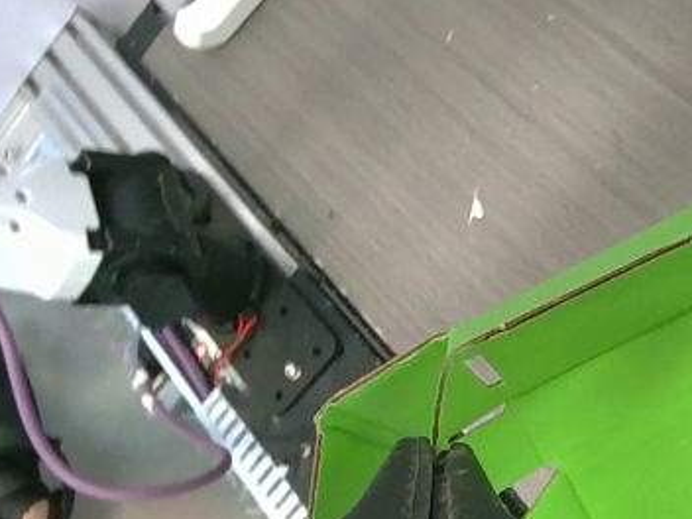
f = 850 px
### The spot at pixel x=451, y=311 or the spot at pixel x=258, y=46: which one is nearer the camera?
the spot at pixel x=451, y=311

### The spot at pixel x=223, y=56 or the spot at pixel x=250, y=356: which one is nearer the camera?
the spot at pixel x=250, y=356

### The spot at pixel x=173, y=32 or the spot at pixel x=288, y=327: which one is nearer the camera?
the spot at pixel x=288, y=327

